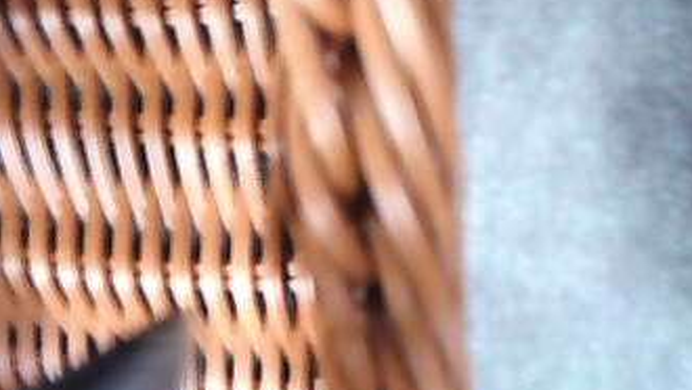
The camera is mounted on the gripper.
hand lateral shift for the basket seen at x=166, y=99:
Left: 52mm
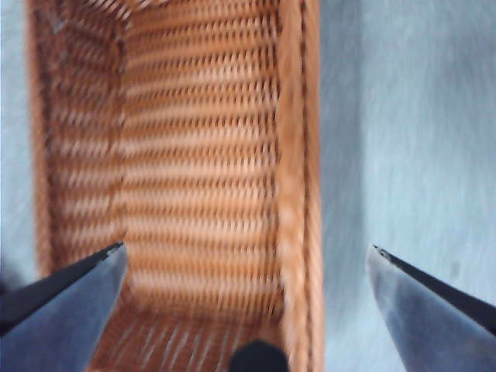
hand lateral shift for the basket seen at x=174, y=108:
Left: 60mm
